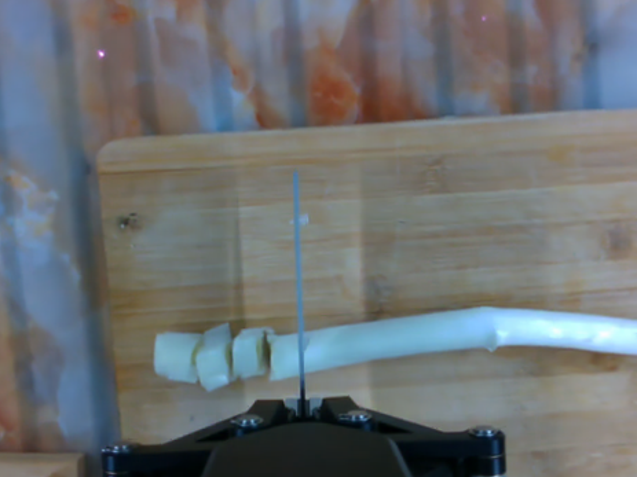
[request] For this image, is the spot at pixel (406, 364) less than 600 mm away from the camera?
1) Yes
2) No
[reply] 1) Yes
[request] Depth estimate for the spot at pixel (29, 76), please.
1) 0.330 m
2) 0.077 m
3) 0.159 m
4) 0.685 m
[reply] 1) 0.330 m
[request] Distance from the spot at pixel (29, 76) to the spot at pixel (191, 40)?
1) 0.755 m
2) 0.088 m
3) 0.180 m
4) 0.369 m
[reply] 2) 0.088 m
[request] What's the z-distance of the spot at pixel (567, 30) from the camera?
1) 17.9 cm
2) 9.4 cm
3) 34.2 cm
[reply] 3) 34.2 cm
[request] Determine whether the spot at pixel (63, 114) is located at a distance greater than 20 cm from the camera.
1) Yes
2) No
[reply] 1) Yes
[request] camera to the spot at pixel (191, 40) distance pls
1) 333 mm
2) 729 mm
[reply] 1) 333 mm
